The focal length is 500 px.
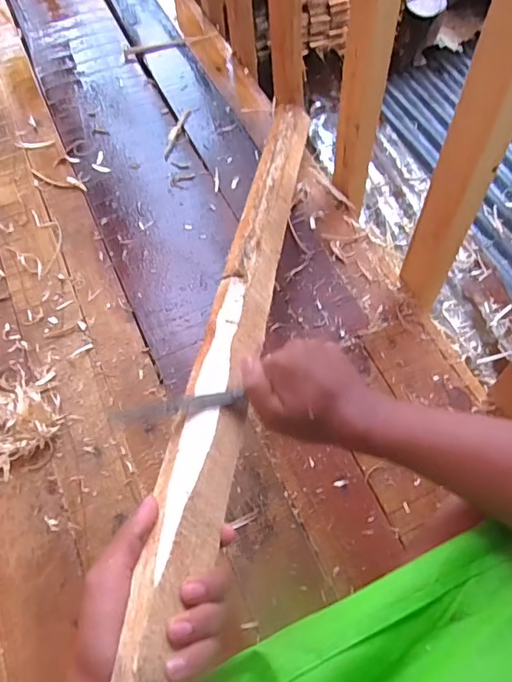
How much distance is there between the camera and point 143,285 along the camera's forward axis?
705mm

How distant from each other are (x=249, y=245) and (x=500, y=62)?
290 millimetres

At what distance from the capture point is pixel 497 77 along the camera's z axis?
0.426 m

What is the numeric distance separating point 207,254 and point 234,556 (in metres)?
0.404

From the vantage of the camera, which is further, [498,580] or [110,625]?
[498,580]

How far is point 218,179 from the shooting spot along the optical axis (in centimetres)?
79.5

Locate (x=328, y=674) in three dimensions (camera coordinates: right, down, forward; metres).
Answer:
(0.046, 0.211, 0.312)

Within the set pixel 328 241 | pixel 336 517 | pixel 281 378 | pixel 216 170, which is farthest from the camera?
pixel 216 170

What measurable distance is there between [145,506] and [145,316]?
1.219 ft

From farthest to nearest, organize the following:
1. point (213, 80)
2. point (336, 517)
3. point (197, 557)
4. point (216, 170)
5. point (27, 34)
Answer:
point (27, 34) > point (213, 80) > point (216, 170) > point (336, 517) > point (197, 557)

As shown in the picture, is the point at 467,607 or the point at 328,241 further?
the point at 328,241

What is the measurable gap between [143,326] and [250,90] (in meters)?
0.512

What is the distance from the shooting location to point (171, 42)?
39.12 inches

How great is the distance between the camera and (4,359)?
0.663m

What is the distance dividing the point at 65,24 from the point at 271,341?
861mm

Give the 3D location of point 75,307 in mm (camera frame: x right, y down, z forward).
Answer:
(-251, -46, 703)

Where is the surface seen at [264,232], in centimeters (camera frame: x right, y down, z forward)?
(1.0, -12.9, 60.0)

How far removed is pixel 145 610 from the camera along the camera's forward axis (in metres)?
0.295

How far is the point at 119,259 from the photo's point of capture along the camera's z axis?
2.412 ft

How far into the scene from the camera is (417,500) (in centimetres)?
55.2

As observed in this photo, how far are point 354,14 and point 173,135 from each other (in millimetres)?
379

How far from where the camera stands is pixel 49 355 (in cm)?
66.4
